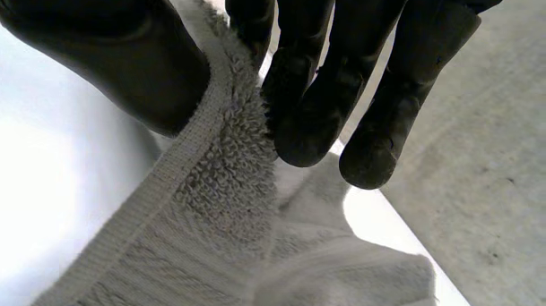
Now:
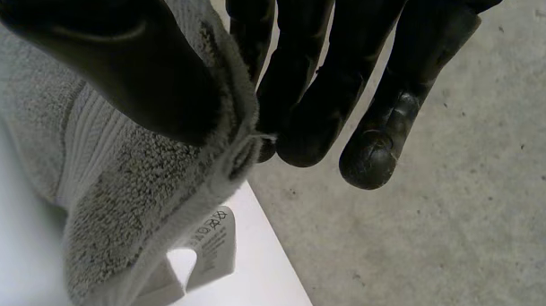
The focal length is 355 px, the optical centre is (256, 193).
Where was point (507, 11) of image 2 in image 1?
out of view
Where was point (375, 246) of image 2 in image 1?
out of view
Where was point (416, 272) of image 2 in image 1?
out of view
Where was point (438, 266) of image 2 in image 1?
out of view
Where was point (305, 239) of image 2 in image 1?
out of view
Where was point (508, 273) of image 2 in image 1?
out of view
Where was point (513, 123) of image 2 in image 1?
out of view
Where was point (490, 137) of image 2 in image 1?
out of view
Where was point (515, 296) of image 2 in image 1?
out of view
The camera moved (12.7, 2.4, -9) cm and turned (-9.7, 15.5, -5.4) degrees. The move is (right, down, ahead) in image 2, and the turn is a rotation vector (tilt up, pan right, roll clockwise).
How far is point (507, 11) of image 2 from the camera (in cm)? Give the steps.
Match in image 1: out of view, so can't triangulate
Depth ~ 55.5 cm
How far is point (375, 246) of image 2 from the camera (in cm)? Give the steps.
Match in image 1: out of view, so can't triangulate
Depth ~ 65.0 cm
